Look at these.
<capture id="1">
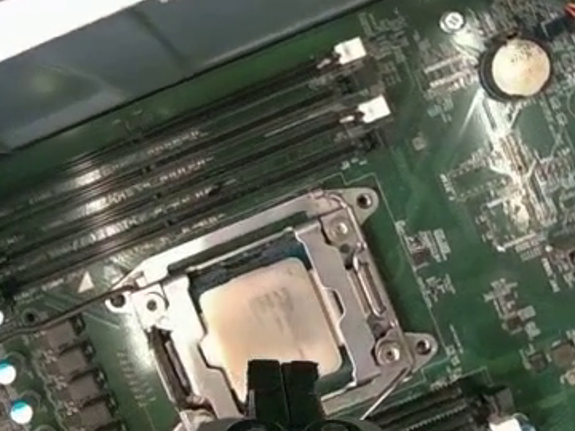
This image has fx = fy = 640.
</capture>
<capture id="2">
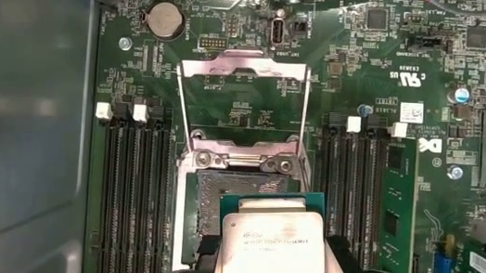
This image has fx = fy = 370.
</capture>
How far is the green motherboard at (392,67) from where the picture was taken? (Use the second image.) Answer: 0.212 m.
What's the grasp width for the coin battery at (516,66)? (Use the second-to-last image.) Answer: 0.024 m.
